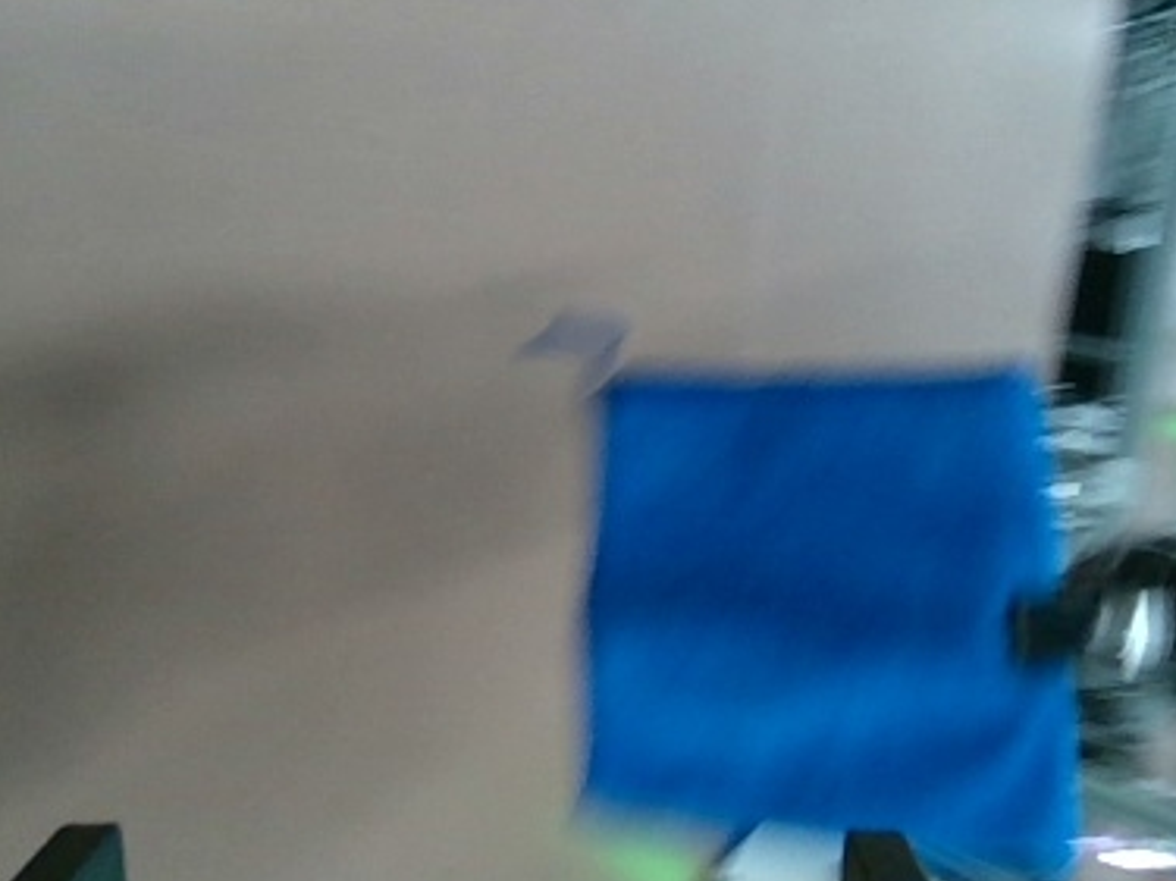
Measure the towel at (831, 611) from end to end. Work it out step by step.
Actual span ≈ 14.1 cm
Edges: (831, 377), (831, 832)
Span in the image = 832 - 377 = 455 px
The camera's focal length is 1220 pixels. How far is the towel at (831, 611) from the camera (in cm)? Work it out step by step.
Depth = focal length × actual span / span in the image = 1220 × 14.1 / 455 = 37.8 cm
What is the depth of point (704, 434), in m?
0.397
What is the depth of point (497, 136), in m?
0.612
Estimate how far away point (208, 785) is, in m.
0.556
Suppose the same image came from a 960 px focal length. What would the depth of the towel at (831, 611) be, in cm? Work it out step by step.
Depth = focal length × actual span / span in the image = 960 × 14.1 / 455 = 29.7 cm
